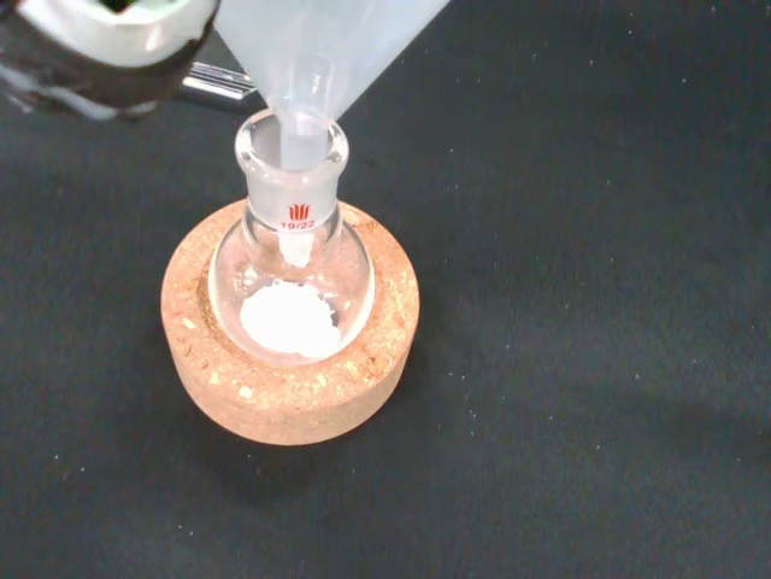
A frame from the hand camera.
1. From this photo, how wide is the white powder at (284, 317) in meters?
0.027 m
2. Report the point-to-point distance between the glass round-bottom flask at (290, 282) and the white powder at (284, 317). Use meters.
0.012 m
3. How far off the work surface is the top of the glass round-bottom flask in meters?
0.098 m
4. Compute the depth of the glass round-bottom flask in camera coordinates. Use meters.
0.208 m
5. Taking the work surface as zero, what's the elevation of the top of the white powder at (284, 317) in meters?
0.045 m
